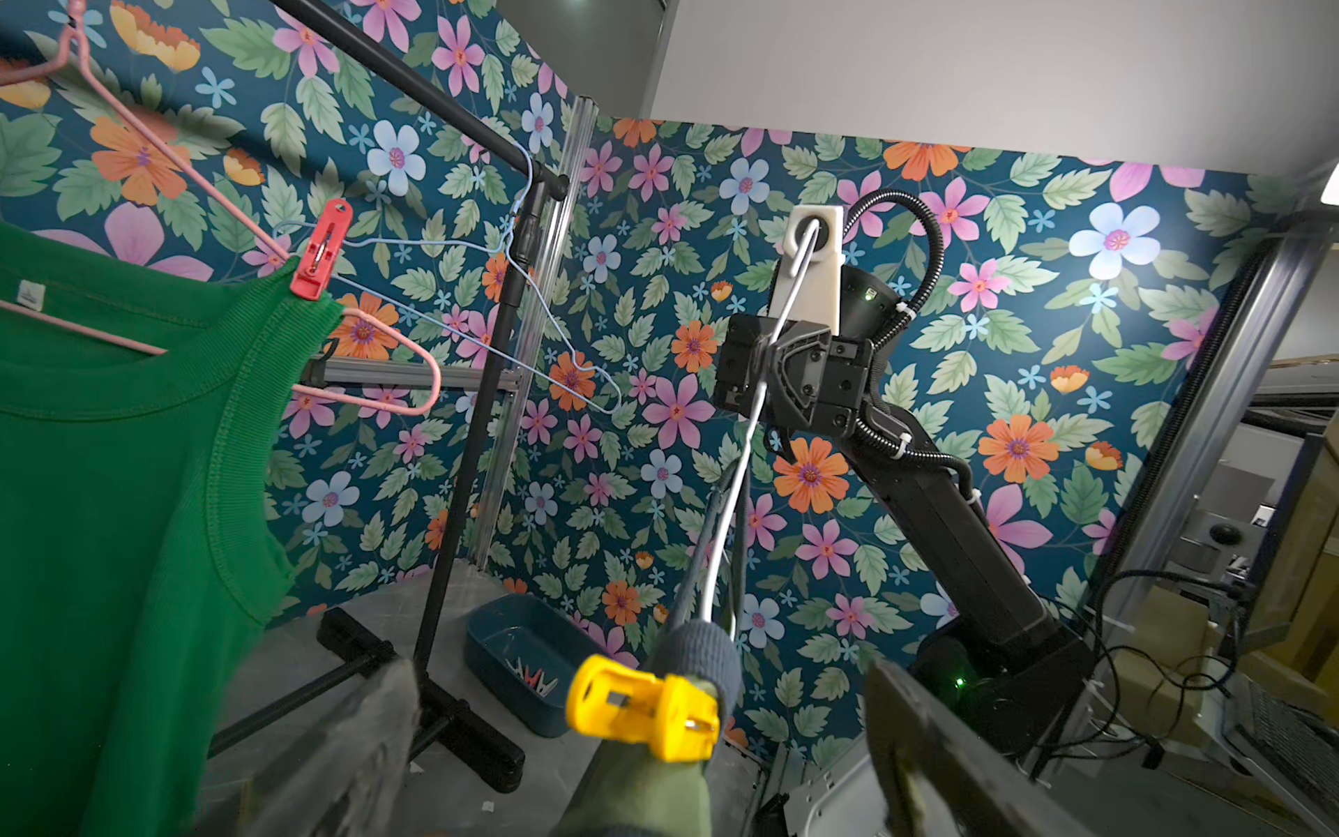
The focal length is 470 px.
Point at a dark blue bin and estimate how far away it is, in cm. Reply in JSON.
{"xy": [522, 653], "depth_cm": 82.1}
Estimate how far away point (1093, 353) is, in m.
0.611
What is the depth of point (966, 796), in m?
0.067
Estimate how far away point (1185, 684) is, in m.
0.605
